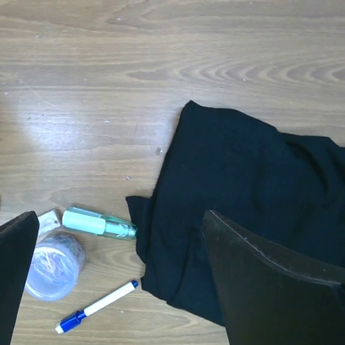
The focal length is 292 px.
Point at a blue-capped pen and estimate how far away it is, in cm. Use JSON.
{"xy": [97, 306], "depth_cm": 33.9}
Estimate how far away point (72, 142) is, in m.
0.334
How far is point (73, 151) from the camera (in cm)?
33.4
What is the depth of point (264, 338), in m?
0.082
